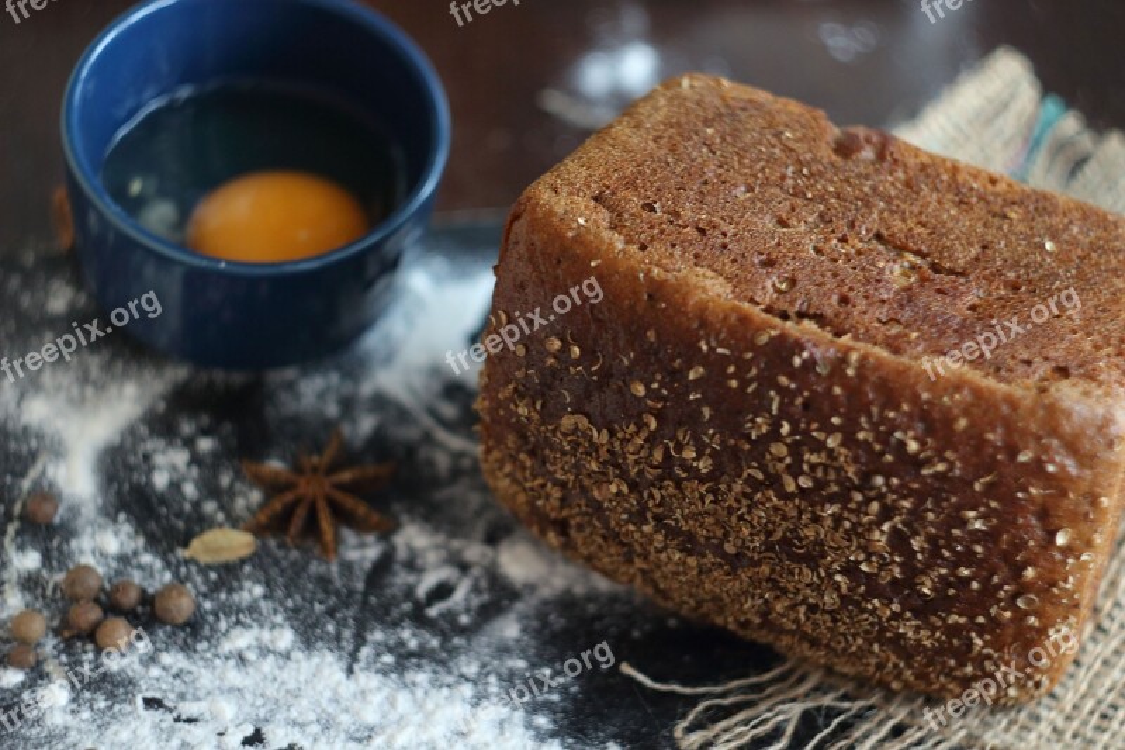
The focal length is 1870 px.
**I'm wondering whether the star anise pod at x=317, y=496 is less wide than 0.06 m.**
Yes

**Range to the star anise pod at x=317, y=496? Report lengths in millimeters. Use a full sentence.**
The star anise pod at x=317, y=496 is at a depth of 384 mm.

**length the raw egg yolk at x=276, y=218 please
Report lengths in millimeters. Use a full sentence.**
The estimate for the length of the raw egg yolk at x=276, y=218 is 38 mm.

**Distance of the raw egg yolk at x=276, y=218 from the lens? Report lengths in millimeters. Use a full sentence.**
The raw egg yolk at x=276, y=218 lies at roughly 398 mm from the camera.

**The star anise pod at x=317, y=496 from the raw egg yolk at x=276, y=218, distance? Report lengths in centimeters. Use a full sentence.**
The direct distance between the star anise pod at x=317, y=496 and the raw egg yolk at x=276, y=218 works out to 6.1 cm.

